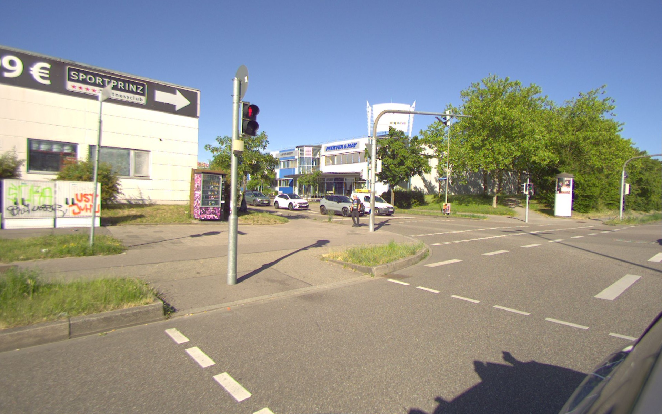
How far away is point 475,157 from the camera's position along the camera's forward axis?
36700mm

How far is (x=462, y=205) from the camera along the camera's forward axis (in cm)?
4082

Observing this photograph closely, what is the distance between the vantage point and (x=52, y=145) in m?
14.7

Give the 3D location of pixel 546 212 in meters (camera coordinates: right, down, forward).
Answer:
(22.62, 0.93, 35.21)

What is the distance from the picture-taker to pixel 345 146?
59.6 m

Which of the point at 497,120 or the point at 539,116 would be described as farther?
the point at 539,116

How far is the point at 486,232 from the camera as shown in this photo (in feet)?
54.1

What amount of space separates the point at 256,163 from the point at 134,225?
21.7ft

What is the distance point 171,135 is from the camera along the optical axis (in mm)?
17612

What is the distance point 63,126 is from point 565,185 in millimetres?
38361

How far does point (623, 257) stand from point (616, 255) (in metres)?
0.33

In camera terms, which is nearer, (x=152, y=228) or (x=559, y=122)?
(x=152, y=228)

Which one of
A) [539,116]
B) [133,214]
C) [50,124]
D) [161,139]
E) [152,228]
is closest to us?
[152,228]

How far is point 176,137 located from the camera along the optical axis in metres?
17.8

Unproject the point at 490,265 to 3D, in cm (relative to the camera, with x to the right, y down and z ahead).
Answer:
(396, 145, 829)

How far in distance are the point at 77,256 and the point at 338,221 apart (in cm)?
1396

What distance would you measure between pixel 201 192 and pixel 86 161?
5862 mm

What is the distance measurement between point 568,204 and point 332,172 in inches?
1318

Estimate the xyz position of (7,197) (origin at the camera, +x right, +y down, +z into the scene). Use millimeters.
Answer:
(-9101, -140, 9769)

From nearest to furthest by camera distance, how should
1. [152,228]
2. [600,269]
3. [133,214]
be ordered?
[600,269] < [152,228] < [133,214]

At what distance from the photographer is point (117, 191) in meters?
13.9

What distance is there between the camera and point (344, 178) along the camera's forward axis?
2287 inches
